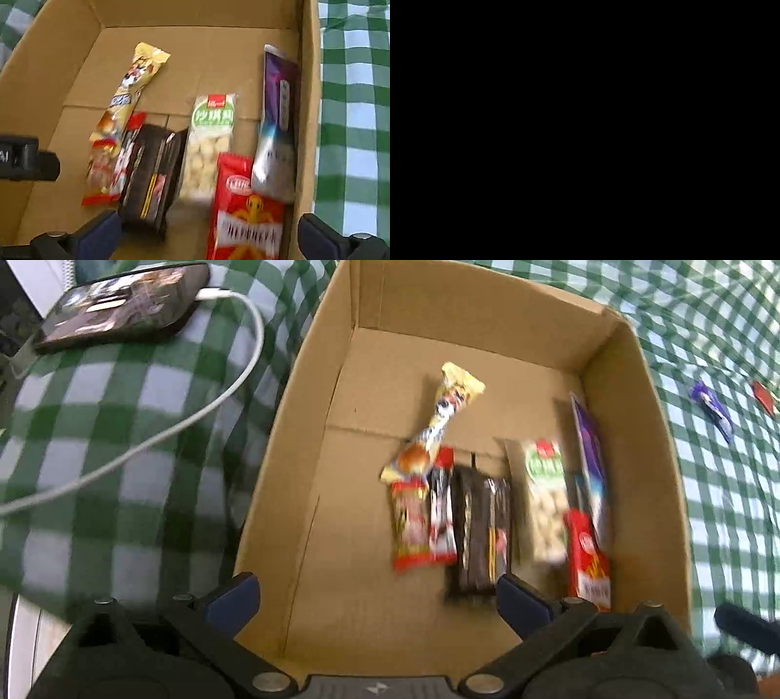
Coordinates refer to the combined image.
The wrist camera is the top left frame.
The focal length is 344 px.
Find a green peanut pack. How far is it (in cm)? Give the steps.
Location: (208, 146)
Opposite edges: (186, 143), (227, 151)
Size in pixels = sqrt((227 - 186)**2 + (151 - 143)**2) = 42 px
True size ~ 3.6 cm
Distance from the camera = focal length * true size / size in pixels = 344 * 3.6 / 42 = 29.5 cm
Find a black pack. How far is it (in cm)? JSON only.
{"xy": [151, 175], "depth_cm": 29.3}
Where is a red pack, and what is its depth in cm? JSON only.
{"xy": [243, 242], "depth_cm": 24.2}
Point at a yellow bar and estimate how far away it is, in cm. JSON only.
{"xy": [131, 96], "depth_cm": 33.7}
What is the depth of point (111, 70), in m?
0.390
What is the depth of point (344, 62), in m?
0.372
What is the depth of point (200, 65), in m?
0.369
